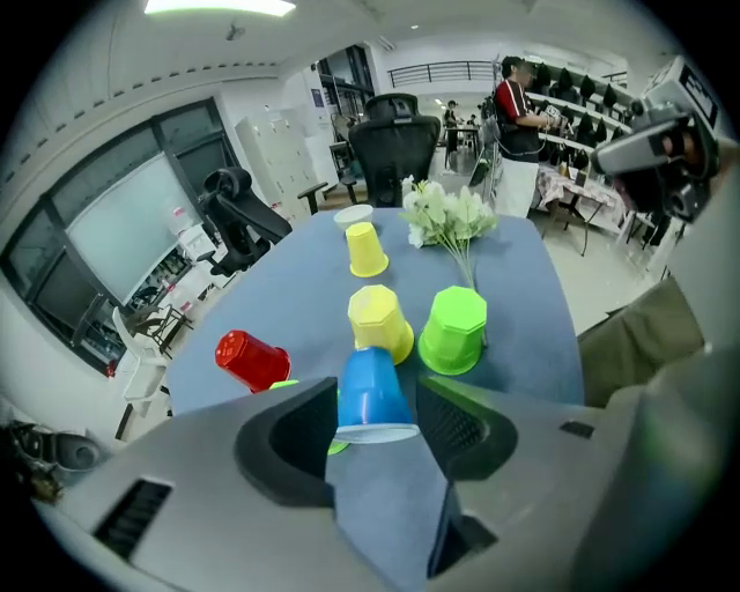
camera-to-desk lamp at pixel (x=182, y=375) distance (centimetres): not visible
the green cup at pixel (x=454, y=330) → the spot at (x=291, y=187) length (centimetres): 311.4
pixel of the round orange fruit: no round orange fruit in view
measured depth of the blue cup (centimetres): 12.3
the yellow cup at pixel (x=379, y=319) distance from lens (centimetres): 15.2
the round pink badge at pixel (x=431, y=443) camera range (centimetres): not in the image
